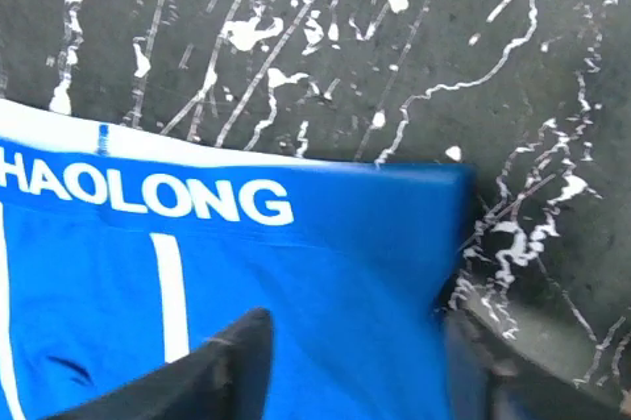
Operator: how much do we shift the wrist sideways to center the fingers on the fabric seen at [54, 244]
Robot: left: 5.3 in
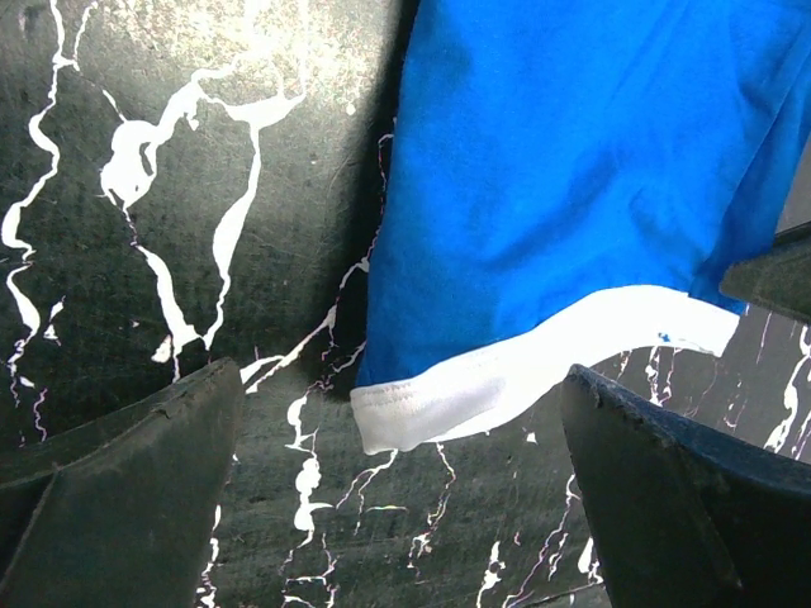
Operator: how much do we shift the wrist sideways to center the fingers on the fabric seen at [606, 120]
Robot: right: 2.6 in
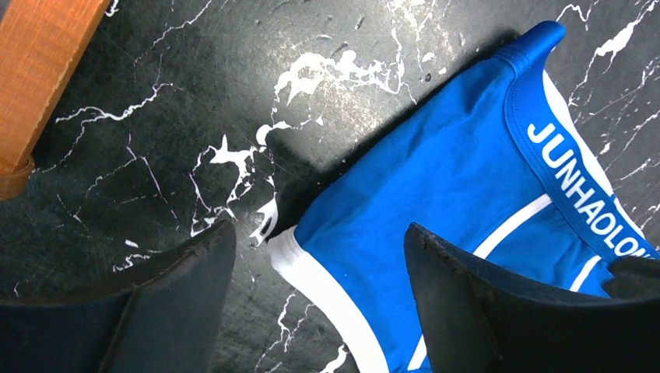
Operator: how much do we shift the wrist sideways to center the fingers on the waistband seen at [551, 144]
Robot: right: 5.4 in
